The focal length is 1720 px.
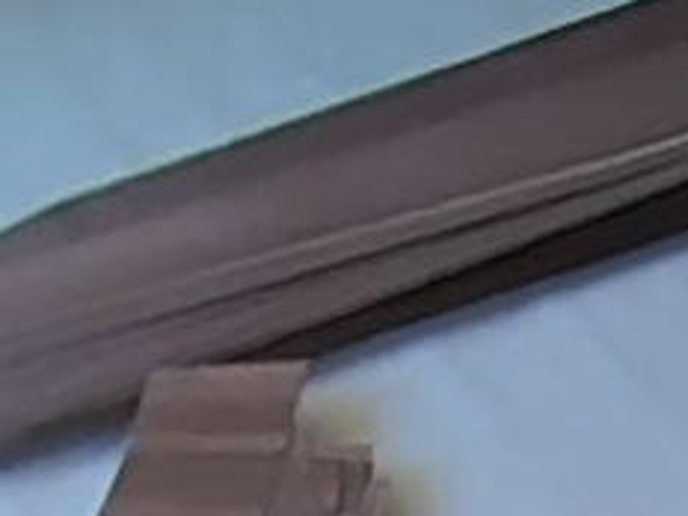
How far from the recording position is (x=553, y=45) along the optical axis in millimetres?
1116

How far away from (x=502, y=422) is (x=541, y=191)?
0.639 ft

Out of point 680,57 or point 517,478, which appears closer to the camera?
point 517,478

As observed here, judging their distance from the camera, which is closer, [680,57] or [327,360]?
[327,360]

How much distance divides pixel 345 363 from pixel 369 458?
7.7 centimetres

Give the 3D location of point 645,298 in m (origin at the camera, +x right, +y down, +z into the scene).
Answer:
(0.152, 0.020, 0.864)

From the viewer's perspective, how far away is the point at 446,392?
31.78 inches

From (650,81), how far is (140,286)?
0.386m

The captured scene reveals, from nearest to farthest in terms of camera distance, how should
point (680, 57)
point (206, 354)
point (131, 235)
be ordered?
point (206, 354)
point (131, 235)
point (680, 57)

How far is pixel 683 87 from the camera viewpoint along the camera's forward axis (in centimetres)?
112.3

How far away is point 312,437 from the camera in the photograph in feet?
2.568

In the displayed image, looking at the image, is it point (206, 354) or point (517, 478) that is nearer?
point (517, 478)

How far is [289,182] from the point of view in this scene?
0.981 meters

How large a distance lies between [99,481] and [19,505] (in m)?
0.035

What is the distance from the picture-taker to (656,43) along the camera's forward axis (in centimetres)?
112.3

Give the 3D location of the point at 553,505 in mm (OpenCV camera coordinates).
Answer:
(91, 107, 743)

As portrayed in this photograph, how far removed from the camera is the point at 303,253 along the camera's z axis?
921 mm

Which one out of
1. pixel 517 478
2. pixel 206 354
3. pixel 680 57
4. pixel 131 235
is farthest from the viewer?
pixel 680 57

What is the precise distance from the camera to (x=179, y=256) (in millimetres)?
936

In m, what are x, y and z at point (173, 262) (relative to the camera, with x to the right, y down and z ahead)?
(-0.090, 0.002, 0.931)

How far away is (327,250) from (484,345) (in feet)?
0.394

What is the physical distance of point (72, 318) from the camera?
889 mm

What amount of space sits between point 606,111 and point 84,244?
0.348m
